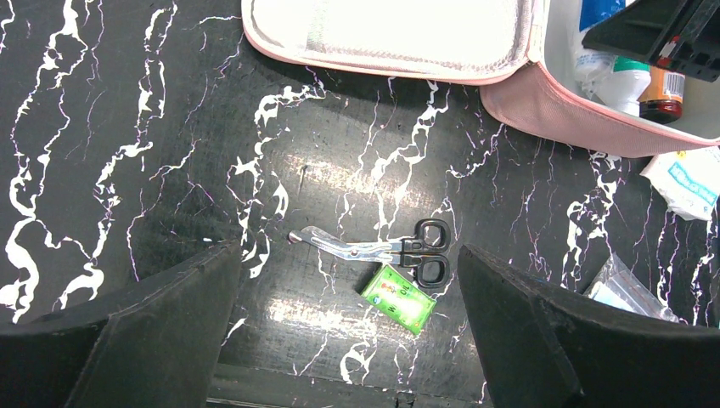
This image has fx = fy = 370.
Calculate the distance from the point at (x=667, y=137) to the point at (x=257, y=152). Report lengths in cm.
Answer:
roughly 34.2 cm
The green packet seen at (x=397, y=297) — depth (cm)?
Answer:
roughly 30.3 cm
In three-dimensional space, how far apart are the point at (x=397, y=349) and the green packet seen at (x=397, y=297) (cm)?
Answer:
roughly 5.5 cm
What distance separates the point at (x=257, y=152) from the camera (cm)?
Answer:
roughly 29.7 cm
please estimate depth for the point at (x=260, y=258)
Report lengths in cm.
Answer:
roughly 29.5 cm
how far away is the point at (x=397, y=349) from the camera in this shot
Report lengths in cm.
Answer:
roughly 32.4 cm
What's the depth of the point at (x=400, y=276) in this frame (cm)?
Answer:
roughly 30.8 cm
